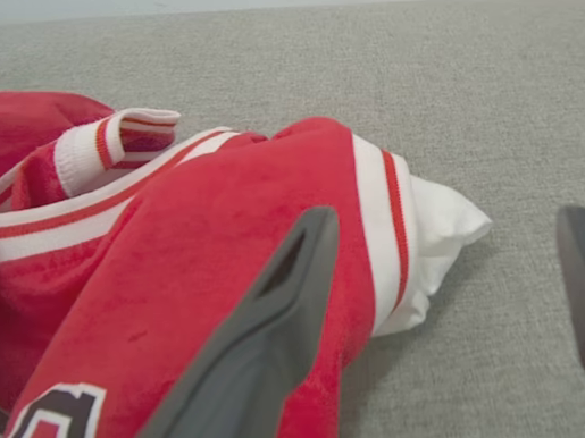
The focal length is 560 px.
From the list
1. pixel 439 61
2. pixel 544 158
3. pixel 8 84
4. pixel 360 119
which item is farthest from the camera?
pixel 8 84

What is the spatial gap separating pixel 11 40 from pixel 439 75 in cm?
28.8

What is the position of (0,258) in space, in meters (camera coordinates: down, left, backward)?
(0.011, 0.083, -0.188)

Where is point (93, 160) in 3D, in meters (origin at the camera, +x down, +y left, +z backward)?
(-0.020, 0.064, -0.206)

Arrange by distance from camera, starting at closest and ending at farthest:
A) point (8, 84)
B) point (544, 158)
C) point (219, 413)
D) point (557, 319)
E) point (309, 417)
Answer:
1. point (219, 413)
2. point (309, 417)
3. point (557, 319)
4. point (544, 158)
5. point (8, 84)

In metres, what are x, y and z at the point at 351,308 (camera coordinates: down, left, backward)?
(0.024, -0.016, -0.155)

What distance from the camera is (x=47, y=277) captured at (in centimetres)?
18.9

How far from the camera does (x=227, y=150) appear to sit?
18.7cm

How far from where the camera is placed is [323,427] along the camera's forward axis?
0.15 m

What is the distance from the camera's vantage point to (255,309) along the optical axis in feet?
0.28

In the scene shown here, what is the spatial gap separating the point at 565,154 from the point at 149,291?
0.18 meters

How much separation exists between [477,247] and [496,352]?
1.80 inches

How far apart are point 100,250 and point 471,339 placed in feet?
0.40

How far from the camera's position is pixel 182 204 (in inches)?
6.91

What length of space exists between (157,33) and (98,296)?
0.895ft

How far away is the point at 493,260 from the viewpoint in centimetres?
20.1

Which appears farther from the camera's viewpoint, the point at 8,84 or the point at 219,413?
the point at 8,84

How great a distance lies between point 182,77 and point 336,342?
0.734 ft

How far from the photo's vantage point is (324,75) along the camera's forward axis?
1.033ft

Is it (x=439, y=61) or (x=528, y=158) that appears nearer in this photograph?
(x=528, y=158)

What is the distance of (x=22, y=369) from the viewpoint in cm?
18.8

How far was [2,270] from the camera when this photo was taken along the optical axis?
187mm

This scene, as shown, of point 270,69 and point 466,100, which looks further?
point 270,69
